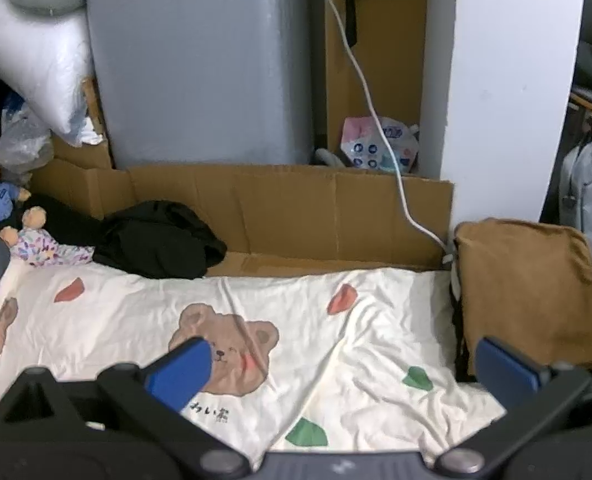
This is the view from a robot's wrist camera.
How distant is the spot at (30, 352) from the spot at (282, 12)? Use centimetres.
Best guess: 86.9 cm.
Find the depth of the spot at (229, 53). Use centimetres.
The spot at (229, 53) sits about 76.6 cm away.
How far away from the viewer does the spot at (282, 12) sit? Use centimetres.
About 74.5 cm.
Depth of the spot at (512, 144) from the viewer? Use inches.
Its depth is about 26.8 in.
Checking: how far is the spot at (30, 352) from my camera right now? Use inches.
I'd say 27.7 in.
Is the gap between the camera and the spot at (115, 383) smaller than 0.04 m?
No.
